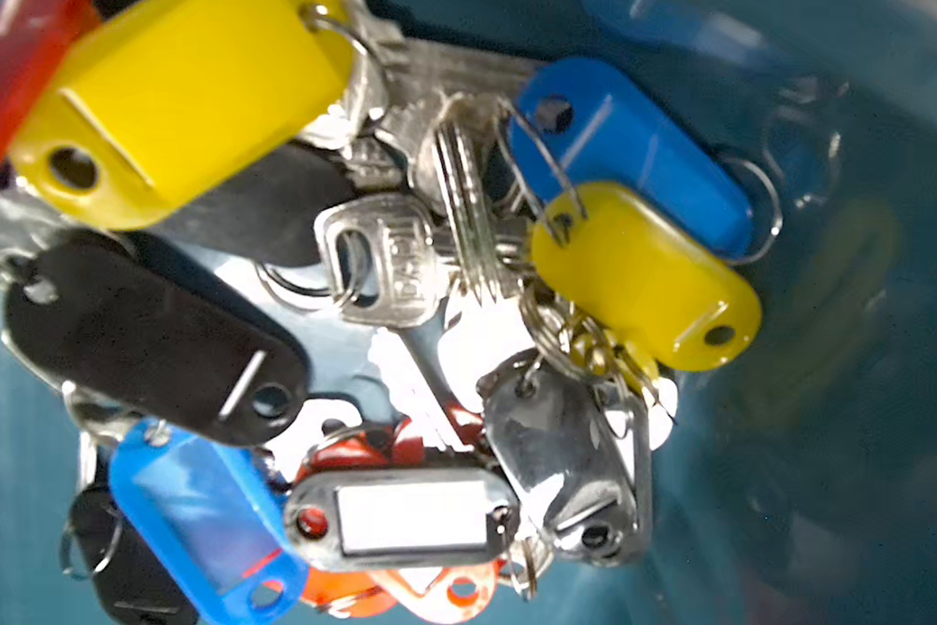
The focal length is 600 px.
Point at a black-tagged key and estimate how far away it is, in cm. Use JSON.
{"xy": [105, 323], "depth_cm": 9.8}
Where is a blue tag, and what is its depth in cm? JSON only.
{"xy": [206, 511], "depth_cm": 11.8}
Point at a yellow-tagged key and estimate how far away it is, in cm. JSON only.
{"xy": [188, 86], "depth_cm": 8.1}
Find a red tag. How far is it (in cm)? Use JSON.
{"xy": [46, 12], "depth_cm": 7.7}
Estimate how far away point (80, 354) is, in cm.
9.7
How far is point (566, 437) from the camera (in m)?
0.116
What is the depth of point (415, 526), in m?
0.122
